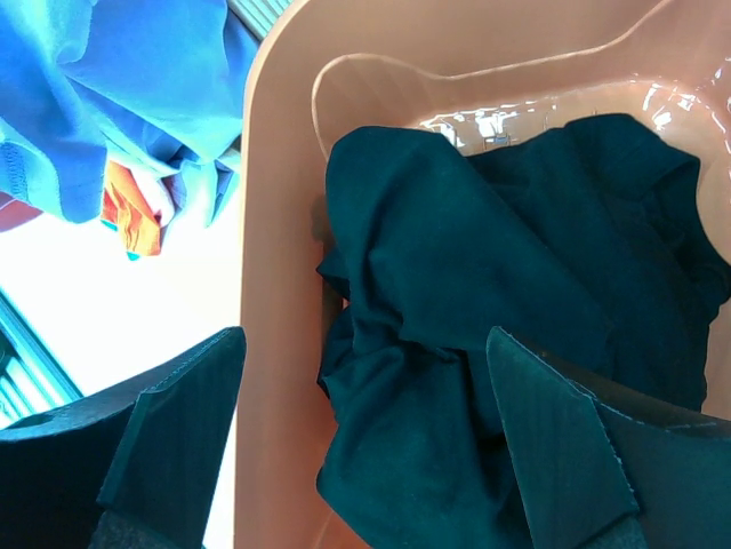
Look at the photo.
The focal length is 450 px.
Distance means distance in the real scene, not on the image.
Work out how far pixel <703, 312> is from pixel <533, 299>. 11.0 cm
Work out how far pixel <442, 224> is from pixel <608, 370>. 9.7 cm
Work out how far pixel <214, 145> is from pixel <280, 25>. 13.6 cm
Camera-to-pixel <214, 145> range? 34.2 cm
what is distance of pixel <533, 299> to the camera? 19.7 cm
